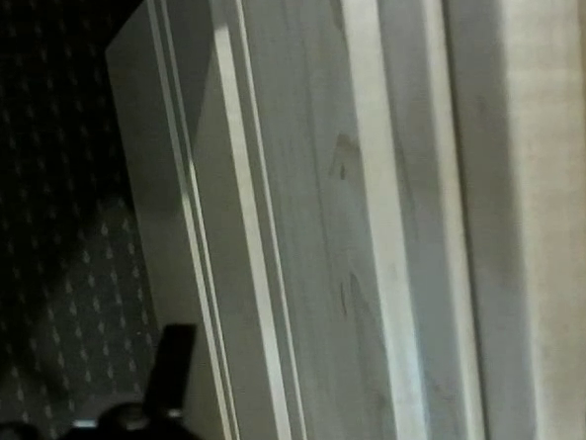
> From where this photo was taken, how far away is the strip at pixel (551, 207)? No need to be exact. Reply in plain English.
Looks like 15cm.
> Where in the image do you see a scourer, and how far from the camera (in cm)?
I'd need a view that shows the scourer, and this one doesn't.
